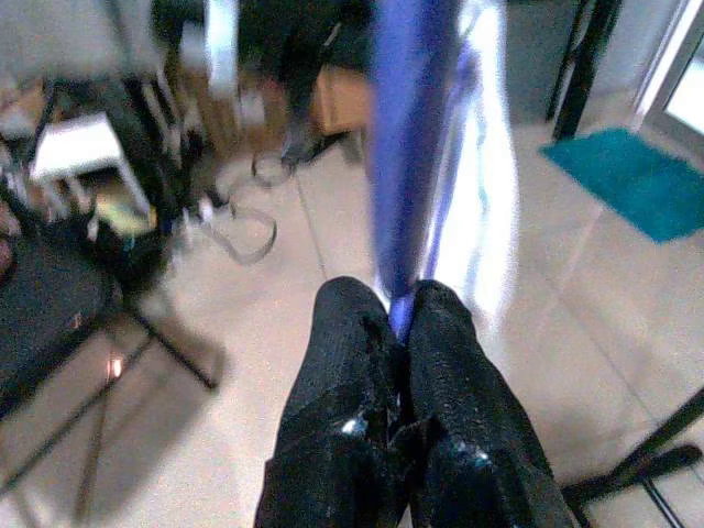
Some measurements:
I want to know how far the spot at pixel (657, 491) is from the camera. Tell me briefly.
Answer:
Roughly 81.6 centimeters from the viewpoint.
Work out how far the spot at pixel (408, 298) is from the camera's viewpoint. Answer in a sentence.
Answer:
The spot at pixel (408, 298) sits about 8.3 centimeters away.
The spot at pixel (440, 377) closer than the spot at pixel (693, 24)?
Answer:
Yes.
